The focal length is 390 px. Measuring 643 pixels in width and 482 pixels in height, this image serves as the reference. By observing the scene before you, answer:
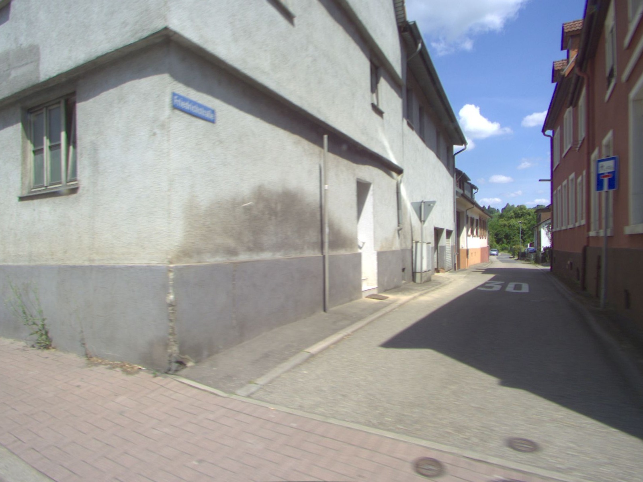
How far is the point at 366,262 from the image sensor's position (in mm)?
9644

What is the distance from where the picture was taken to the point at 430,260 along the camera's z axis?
14.0 meters

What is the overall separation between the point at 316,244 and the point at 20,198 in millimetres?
4441

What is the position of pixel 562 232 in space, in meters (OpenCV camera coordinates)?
(11.82, -0.38, 19.90)

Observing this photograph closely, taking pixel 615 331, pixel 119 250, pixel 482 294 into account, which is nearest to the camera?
pixel 119 250

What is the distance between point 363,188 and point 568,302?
211 inches

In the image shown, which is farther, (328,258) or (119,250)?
(328,258)

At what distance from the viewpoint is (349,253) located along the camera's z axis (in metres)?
8.07

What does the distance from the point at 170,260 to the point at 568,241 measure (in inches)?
745

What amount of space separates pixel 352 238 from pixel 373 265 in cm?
151

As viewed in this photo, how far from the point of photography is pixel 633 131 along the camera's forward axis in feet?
22.5

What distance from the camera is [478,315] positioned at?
723 cm

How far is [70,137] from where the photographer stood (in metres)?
5.13

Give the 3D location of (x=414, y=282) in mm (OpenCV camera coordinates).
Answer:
(3026, 1300, 12984)

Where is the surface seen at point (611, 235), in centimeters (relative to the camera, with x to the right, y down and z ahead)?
(597, -10, 836)

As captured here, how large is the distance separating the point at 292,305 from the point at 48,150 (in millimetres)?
3993

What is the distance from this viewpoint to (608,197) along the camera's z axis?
9.43 m

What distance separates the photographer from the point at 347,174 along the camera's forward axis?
8.20 meters

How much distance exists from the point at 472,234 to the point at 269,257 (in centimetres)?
2818

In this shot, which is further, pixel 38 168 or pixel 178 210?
pixel 38 168

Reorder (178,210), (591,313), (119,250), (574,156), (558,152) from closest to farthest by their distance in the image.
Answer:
(178,210)
(119,250)
(591,313)
(574,156)
(558,152)

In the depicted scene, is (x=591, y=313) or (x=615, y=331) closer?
(x=615, y=331)

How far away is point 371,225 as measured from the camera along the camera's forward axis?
377 inches
